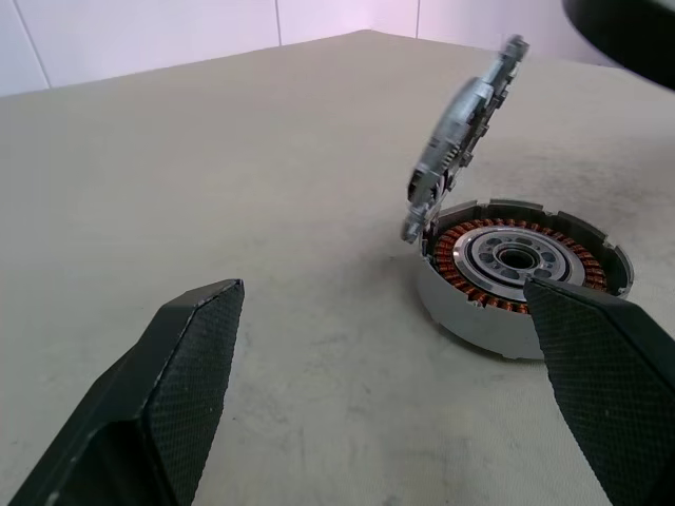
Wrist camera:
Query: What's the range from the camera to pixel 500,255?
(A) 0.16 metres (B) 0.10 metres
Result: (A) 0.16 metres
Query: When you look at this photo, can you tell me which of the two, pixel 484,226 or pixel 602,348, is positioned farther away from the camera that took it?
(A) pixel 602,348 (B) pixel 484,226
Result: (B) pixel 484,226
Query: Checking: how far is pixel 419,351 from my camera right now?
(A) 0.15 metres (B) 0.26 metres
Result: (A) 0.15 metres
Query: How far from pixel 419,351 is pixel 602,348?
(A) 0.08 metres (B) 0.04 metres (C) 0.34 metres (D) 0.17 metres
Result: (A) 0.08 metres
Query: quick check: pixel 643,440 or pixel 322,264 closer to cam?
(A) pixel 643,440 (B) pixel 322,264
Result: (A) pixel 643,440
